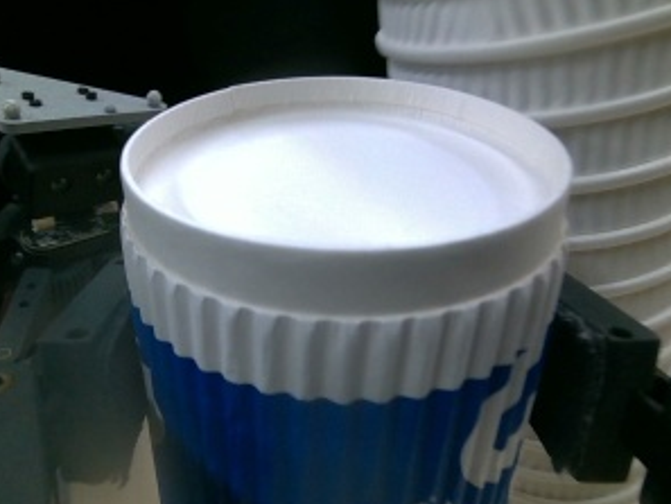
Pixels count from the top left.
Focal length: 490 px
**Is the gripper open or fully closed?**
The gripper is open, with its dark jaws apart on either side of the object in the foreground.

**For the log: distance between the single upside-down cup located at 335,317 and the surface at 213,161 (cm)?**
Just about 3.6 cm.

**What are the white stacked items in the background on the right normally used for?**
They are normally used for holding drinks.

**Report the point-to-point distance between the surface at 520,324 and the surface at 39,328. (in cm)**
Around 15.5 cm.

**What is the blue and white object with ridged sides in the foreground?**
It is a disposable cup turned upside down.

